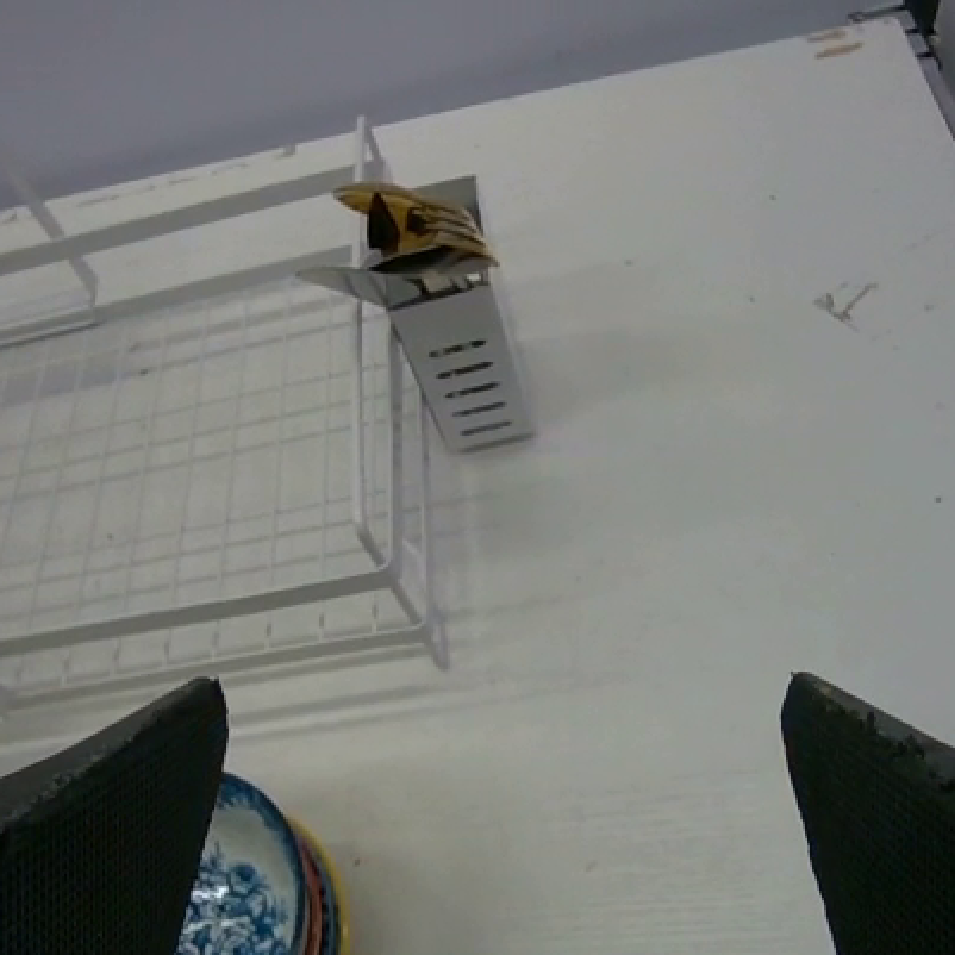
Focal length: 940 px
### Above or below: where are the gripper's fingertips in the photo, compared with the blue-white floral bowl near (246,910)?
Above.

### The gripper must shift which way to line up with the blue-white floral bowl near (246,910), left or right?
Left.

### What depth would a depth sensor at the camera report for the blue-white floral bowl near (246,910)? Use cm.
35.7 centimeters.

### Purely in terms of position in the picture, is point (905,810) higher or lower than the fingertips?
Lower.

